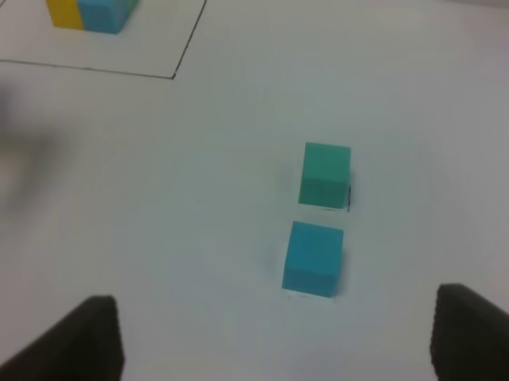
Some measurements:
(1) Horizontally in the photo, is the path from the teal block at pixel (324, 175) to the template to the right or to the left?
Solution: left
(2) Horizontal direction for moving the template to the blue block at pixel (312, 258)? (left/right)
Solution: right
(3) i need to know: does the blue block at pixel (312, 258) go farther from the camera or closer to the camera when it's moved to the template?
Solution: farther
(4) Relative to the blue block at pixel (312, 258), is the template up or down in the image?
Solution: up
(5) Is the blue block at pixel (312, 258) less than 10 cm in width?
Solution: Yes
